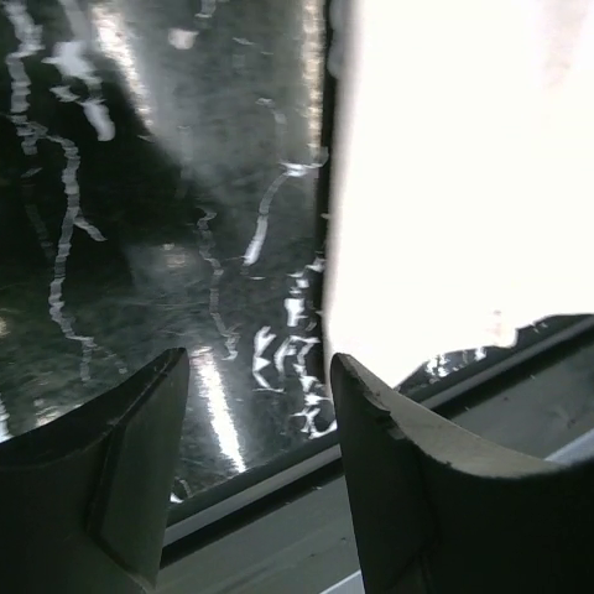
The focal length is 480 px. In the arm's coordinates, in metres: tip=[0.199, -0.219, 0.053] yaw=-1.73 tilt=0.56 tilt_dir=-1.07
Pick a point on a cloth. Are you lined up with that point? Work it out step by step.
Cloth: pixel (495, 170)
Going straight down, the gripper lands at: (208, 297)
Offset right in the image ≈ 0.131 m
Offset up in the image ≈ 0.036 m
Image right, in the arm's axes = (cos(yaw), sin(yaw)) = (cos(-1.73), sin(-1.73)) = (-0.159, -0.987)
Image up, in the arm's axes = (-sin(yaw), cos(yaw)) = (0.987, -0.159)
Move = offset right * image right + offset up * image up = 0.131 * (-0.159, -0.987) + 0.036 * (0.987, -0.159) = (0.015, -0.135) m
Goal = tip + move = (0.199, -0.219) + (0.015, -0.135) = (0.214, -0.354) m
Distance to move = sqrt(0.015^2 + (-0.135)^2) = 0.136 m
Lined up (within 0.02 m)? 0.136 >= 0.02, so no
